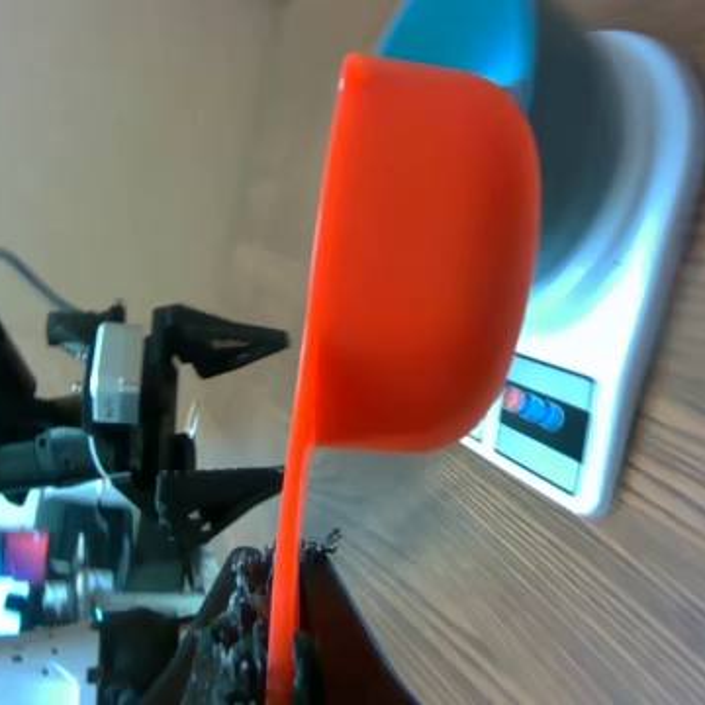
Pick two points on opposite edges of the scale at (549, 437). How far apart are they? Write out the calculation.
Actual size: about 20.5 cm
Edge pixels: (532, 487), (667, 49)
Apparent size = sqrt((667 - 532)^2 + (487 - 49)^2) = 458 px
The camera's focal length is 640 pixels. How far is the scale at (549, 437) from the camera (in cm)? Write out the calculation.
Depth = focal length * actual size / apparent size = 640 * 20.5 / 458 = 28.6 cm
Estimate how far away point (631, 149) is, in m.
0.253
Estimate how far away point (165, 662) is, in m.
0.548
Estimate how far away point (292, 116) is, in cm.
88.8
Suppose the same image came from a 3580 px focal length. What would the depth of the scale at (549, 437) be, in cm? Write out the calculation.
Depth = focal length * actual size / apparent size = 3580 * 20.5 / 458 = 160.2 cm
